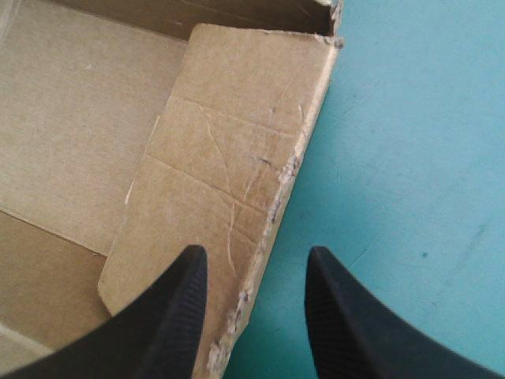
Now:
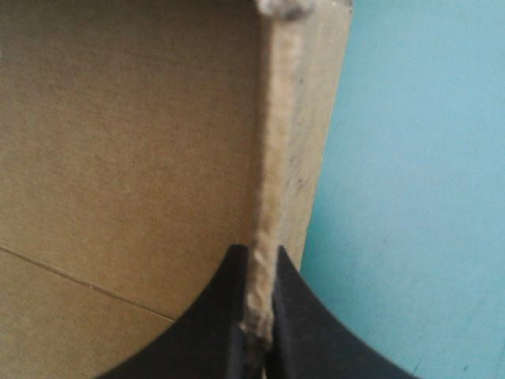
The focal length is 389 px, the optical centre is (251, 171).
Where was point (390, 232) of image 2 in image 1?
[348, 89]
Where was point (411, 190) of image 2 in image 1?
[384, 35]
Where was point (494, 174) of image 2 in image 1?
[495, 17]
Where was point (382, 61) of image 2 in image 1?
out of view
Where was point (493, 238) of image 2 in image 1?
[477, 100]
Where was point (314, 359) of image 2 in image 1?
on the gripper
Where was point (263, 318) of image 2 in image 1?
moved
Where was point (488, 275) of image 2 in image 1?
[460, 146]
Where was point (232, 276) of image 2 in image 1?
on the gripper
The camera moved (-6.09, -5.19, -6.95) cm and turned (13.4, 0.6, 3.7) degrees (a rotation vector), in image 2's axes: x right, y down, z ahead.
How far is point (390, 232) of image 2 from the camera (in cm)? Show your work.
Same point in image 1: (348, 89)
Lens distortion: small
With the camera's turn undone = (348, 89) rotated by (-13.4, -0.6, -3.7) degrees = (339, 175)
Shift in y = 175 - 232 = -57 px
Pixels from centre = 175 - 171 = 4 px
Depth = (focal length · move down - pixels from centre · move ahead) / shift = (389 · (-5.19) - 4 · (-6.95)) / (-57) = (-2018.91 - (-27.8)) / (-57) = -1991.11 / (-57) = 34.9 cm
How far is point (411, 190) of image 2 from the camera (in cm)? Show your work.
Same point in image 1: (384, 35)
Lens distortion: small
With the camera's turn undone = (384, 35) rotated by (-13.4, -0.6, -3.7) degrees = (367, 124)
Shift in y = 124 - 190 = -66 px
Pixels from centre = 124 - 171 = -47 px
Depth = (focal length · move down - pixels from centre · move ahead) / shift = (389 · (-5.19) - (-47) · (-6.95)) / (-66) = (-2018.91 - 326.65) / (-66) = -2345.56 / (-66) = 35.5 cm
